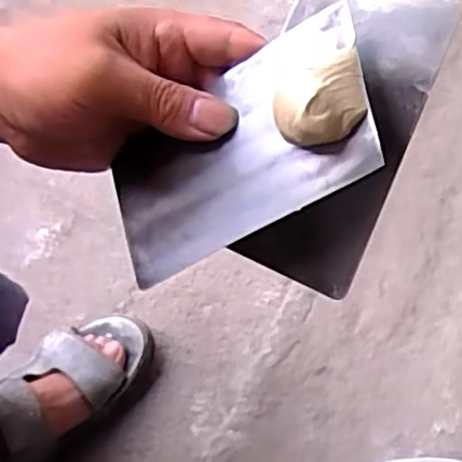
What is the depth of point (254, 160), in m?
0.288
